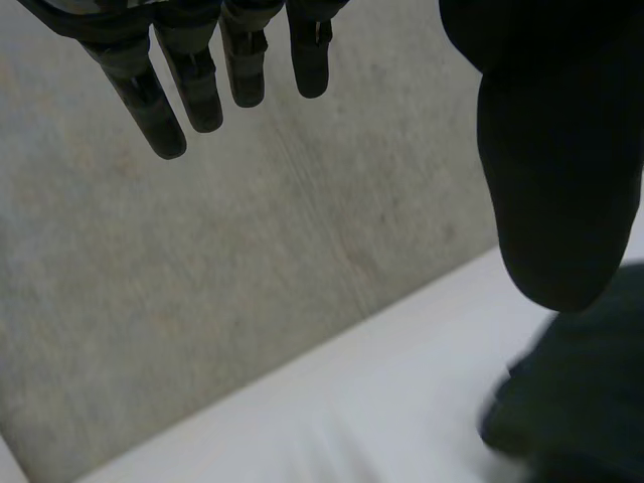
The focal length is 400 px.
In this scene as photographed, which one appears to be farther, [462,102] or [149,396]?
[462,102]

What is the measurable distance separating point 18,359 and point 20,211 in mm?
217

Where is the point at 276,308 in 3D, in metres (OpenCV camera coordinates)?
(-0.078, 0.107, 0.665)

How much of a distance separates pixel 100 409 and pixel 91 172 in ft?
1.188

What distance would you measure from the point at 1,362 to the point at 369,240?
595mm

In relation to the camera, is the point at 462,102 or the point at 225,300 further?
the point at 462,102

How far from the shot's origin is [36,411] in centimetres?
57.9

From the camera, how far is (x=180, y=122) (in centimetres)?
63.2

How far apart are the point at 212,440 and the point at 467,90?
74.2 cm

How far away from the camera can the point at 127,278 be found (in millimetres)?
609

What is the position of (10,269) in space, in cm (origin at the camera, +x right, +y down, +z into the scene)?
(-45.6, 3.6, 57.2)

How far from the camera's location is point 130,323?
610 mm

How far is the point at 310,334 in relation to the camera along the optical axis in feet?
2.227

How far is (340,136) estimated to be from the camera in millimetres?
695

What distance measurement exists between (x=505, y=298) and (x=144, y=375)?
0.560 metres

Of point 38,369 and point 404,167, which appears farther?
point 404,167

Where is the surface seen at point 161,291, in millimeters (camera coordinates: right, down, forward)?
(-255, 73, 621)

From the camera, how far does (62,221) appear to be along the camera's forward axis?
1.931ft

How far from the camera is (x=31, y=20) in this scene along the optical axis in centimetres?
58.3

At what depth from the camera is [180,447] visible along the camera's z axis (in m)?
0.551

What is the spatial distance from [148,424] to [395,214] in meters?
0.537
